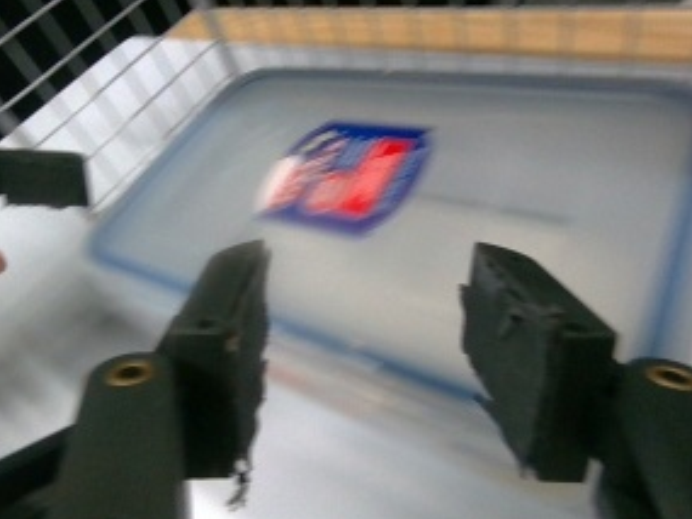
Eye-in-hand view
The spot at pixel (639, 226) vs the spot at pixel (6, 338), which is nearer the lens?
spot at pixel (639, 226)
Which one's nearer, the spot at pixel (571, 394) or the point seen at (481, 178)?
spot at pixel (571, 394)
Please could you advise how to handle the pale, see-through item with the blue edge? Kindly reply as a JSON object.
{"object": "pale translucent item with a blue edge", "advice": ["approach slowly", "grip it gently by the rim", "keep it level when moving it", "avoid catching it on the wire mesh"]}
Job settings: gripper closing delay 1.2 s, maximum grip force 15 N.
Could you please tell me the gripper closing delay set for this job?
1.2 s
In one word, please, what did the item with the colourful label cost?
Unknown
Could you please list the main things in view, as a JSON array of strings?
["black gripper fingers", "pale translucent panel with a blue edge", "blue, red and white label", "wire mesh", "light wood-coloured strip", "white surface"]
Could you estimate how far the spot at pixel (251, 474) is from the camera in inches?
8.1
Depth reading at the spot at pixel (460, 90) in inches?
12.2
